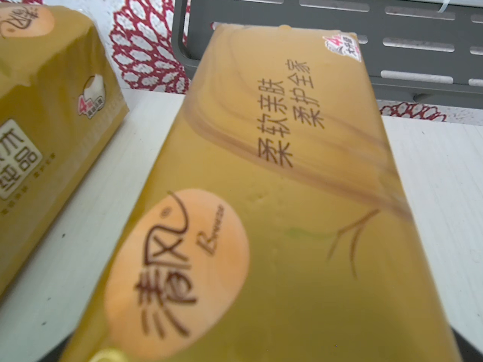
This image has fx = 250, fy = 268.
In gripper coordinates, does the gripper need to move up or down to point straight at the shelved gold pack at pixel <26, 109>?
Up

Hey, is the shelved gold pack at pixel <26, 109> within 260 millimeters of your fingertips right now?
Yes

